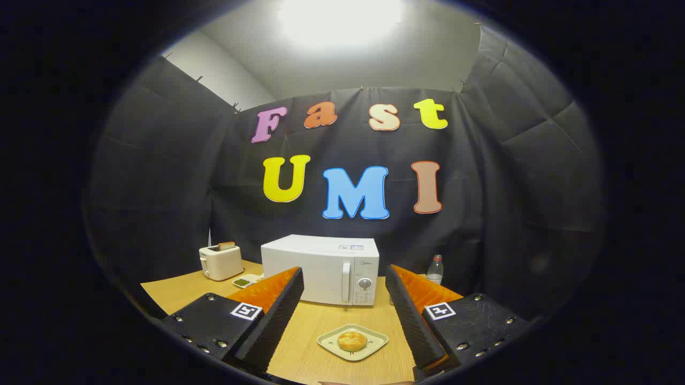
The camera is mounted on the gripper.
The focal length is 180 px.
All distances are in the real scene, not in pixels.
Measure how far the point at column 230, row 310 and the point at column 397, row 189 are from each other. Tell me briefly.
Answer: roughly 33.3 in
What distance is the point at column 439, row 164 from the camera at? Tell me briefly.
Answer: 32.0 in or so.
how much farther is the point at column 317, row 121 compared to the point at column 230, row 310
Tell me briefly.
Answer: 37.3 in behind.
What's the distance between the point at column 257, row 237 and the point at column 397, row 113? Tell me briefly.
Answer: The distance is about 47.6 in.
